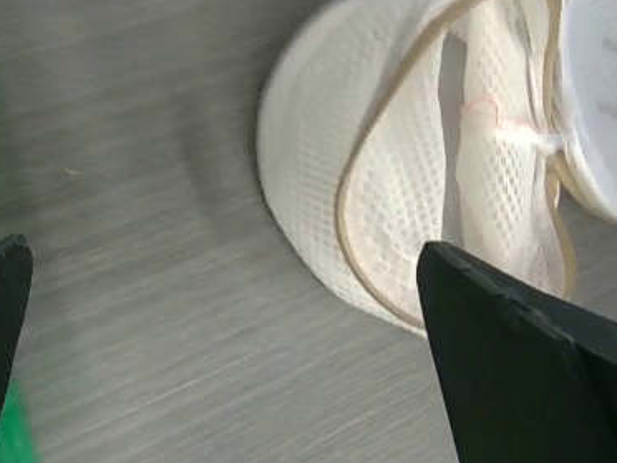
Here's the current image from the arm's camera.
From where the picture was taken, the spot at (500, 360) is about 11.1 cm away.
Between the spot at (534, 304) and the spot at (510, 97), the one that comes first in depth is the spot at (534, 304).
When the spot at (513, 419) and the spot at (505, 112) are compared by distance to the camera, the closer is the spot at (513, 419).
In camera coordinates, the spot at (445, 14) has a depth of 21.6 cm.
In camera coordinates, the spot at (141, 258) has a depth of 28.1 cm.
As the crow flies, the spot at (500, 360) to the spot at (445, 14) is 14.1 cm.
The spot at (505, 112) and the spot at (510, 97) are 0.7 cm apart.
